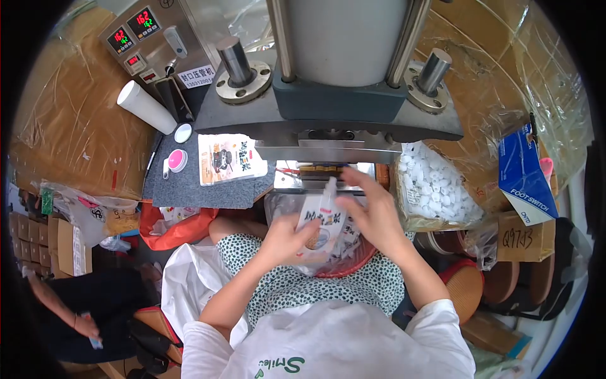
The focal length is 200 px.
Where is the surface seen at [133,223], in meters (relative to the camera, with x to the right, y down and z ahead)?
(-0.554, 0.109, 0.438)

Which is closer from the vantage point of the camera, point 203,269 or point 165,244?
point 203,269

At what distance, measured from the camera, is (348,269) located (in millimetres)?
540

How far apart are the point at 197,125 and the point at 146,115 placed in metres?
0.415

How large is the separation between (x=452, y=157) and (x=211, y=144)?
0.501 meters

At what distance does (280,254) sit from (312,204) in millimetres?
96

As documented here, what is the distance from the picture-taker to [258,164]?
40.8 cm

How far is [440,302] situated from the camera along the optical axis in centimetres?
22.8

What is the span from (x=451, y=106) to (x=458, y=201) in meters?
0.258

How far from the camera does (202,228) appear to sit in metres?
0.566

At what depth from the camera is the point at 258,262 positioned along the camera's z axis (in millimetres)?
281

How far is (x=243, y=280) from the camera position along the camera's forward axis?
0.275 m

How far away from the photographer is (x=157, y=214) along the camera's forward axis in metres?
0.596

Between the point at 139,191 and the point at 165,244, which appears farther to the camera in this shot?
the point at 165,244

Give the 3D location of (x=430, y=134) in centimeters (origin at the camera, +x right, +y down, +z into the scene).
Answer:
(11.0, -4.8, 13.8)

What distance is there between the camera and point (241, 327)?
1.489 ft

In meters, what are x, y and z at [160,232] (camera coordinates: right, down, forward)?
(-0.544, 0.159, 0.572)

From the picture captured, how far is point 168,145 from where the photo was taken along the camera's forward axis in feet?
1.432

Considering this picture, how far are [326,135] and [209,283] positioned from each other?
19.36 inches

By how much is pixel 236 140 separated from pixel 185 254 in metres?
0.365
